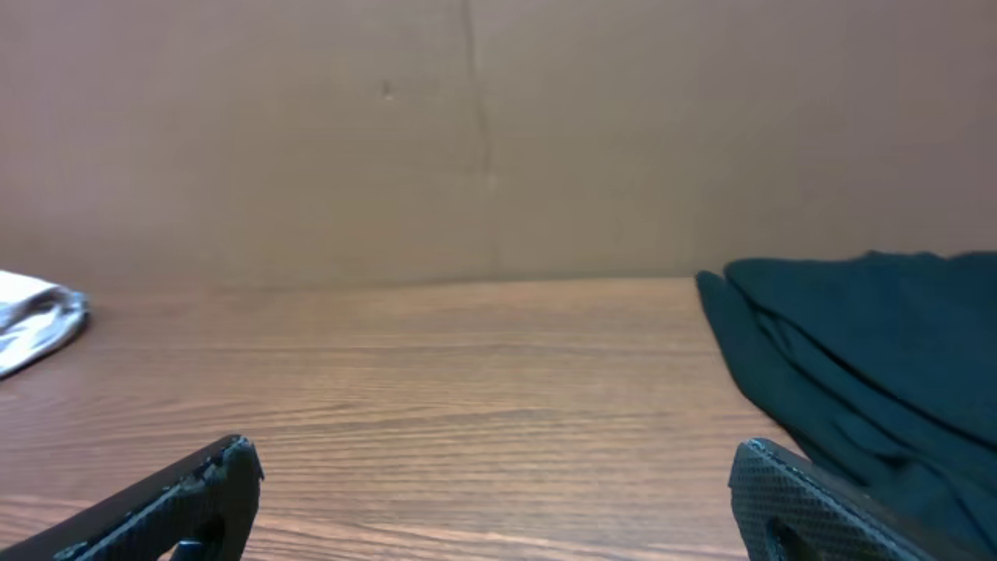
How should I move, left or right, to get my gripper in line with the black fabric at (857, 337)?
=> right
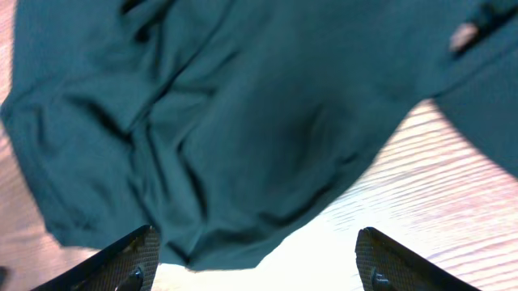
How should I move, left or right, to get my gripper in line with the fabric at (202, 112)?
=> left
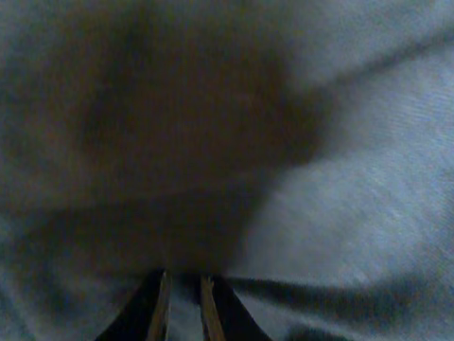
How should I move, left or right, to get my gripper in line with the fabric at (358, 265)?
=> right
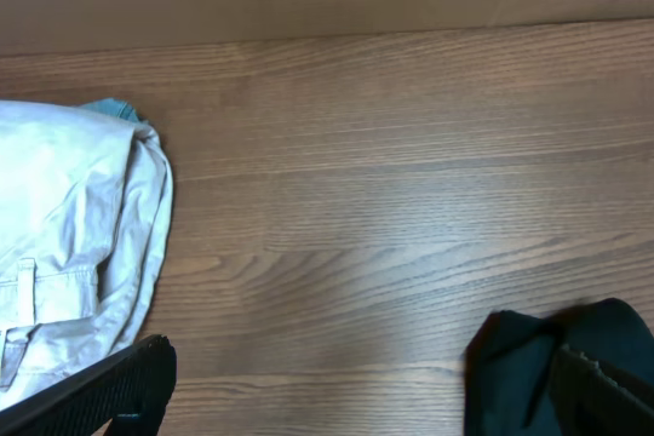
How should I move, left or right, to get my gripper in line with the fabric at (75, 187)?
=> left
